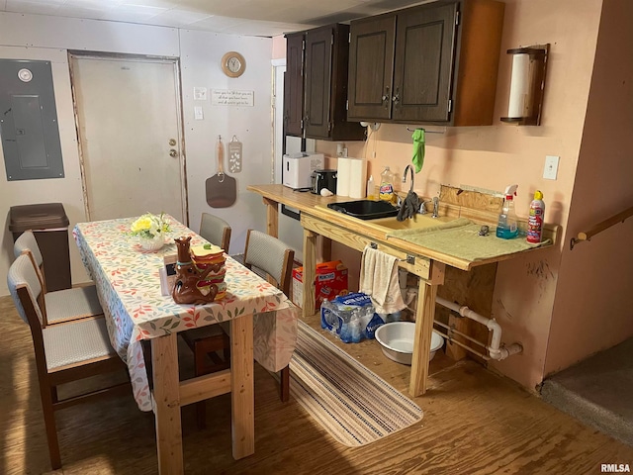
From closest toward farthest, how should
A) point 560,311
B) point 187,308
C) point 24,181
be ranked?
point 187,308 < point 560,311 < point 24,181

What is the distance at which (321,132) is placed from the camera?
340 cm

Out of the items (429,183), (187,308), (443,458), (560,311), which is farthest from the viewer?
(429,183)

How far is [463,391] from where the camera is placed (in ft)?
8.50

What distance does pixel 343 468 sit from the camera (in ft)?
6.67

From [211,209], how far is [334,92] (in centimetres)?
185

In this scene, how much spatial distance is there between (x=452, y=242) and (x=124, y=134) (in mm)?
2940

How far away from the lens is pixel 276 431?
7.41ft

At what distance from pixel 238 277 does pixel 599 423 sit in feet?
6.00

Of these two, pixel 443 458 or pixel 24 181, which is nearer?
pixel 443 458

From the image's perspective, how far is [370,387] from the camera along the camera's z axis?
263cm

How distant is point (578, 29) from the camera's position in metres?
2.17

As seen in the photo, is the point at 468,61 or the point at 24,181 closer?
the point at 468,61

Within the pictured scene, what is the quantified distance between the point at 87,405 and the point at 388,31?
2574mm

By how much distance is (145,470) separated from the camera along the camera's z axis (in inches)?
78.6

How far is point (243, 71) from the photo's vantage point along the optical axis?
439cm

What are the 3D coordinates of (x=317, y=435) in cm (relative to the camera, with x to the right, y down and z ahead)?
(1, 92, 224)

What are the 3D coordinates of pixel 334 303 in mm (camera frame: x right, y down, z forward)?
(122, 439, 3219)

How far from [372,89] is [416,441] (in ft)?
6.49

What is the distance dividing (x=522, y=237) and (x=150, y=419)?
2.03 m

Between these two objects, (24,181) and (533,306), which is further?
(24,181)

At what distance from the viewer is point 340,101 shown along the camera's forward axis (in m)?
3.31

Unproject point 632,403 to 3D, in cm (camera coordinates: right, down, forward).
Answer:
(152, 80, 232)
